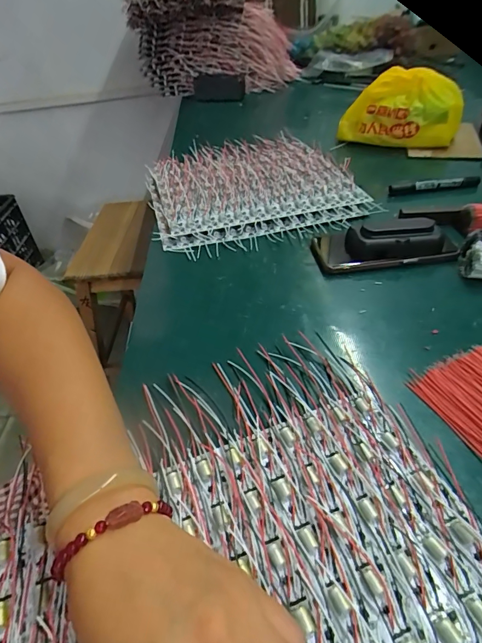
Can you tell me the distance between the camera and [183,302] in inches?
16.91

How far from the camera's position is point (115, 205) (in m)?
1.10

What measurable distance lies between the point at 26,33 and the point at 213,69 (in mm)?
618

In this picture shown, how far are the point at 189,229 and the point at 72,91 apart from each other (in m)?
1.05

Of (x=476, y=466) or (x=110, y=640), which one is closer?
(x=110, y=640)

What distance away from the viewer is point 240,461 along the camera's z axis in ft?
0.95

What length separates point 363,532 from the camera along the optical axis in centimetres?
25.3

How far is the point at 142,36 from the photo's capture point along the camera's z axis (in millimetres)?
959

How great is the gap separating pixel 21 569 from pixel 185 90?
1110 millimetres

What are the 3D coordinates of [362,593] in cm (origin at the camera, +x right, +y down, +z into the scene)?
(7.1, 15.8, 22.9)

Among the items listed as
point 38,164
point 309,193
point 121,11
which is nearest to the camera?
point 309,193

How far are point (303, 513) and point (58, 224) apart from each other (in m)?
1.50

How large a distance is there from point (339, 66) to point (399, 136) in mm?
450

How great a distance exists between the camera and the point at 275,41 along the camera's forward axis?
1.01 metres

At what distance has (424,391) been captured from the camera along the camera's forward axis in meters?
0.33

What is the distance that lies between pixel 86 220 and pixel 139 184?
0.863 feet

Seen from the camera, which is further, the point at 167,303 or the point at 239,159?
the point at 239,159

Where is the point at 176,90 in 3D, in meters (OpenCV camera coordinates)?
(-0.172, -0.620, 1.055)

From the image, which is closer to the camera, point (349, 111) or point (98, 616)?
point (98, 616)

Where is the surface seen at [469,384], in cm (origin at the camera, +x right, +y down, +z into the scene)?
(18.7, 5.2, 32.3)

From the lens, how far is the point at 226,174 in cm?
63.3

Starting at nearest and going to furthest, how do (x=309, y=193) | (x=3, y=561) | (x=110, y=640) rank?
(x=110, y=640)
(x=3, y=561)
(x=309, y=193)

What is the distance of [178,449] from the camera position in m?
0.30
